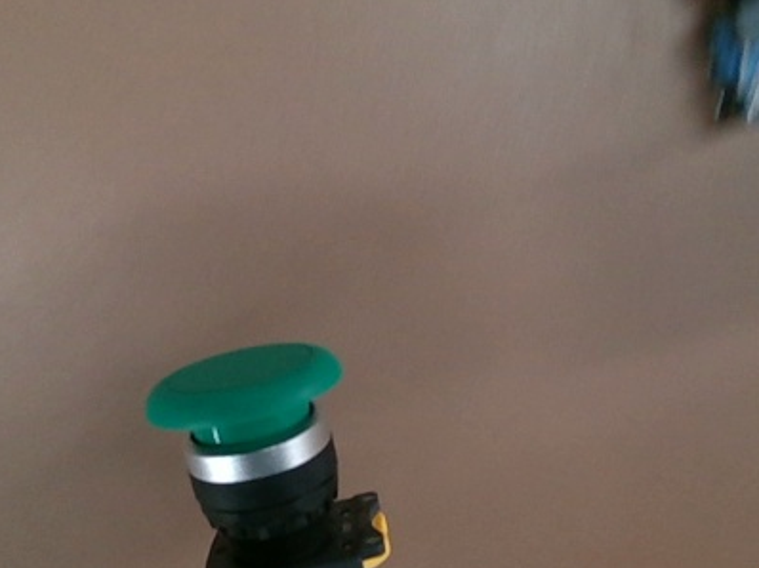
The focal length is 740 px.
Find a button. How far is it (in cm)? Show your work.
Pixel: (246, 399)
Opposite edges: (147, 398), (326, 391)
Apparent size = sqrt((326 - 147)^2 + (398 - 391)^2) = 179 px
Actual size ≈ 3.6 cm
Distance from the camera = focal length * actual size / apparent size = 740 * 3.6 / 179 = 14.9 cm
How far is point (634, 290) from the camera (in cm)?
30.6
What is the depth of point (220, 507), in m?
0.14
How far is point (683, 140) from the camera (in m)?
0.29
